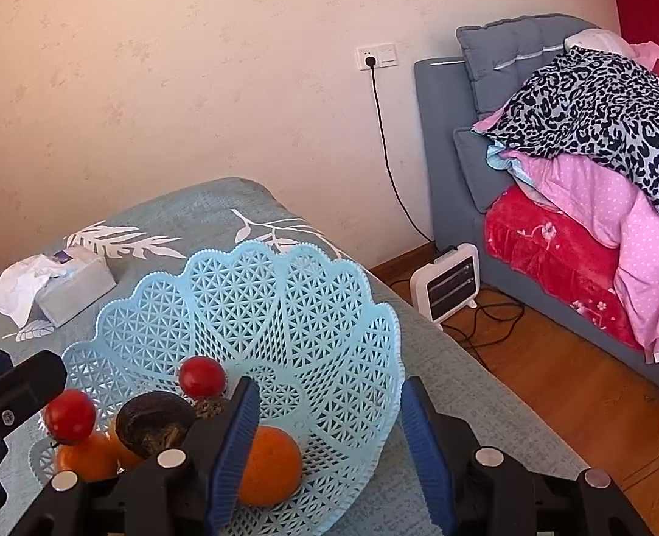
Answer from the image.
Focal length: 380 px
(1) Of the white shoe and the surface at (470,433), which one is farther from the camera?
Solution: Not found.
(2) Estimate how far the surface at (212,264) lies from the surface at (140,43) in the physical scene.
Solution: About 101.9 centimetres.
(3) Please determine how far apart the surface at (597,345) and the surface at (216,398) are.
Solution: About 125.1 centimetres.
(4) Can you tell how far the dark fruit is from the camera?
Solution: About 14.6 centimetres.
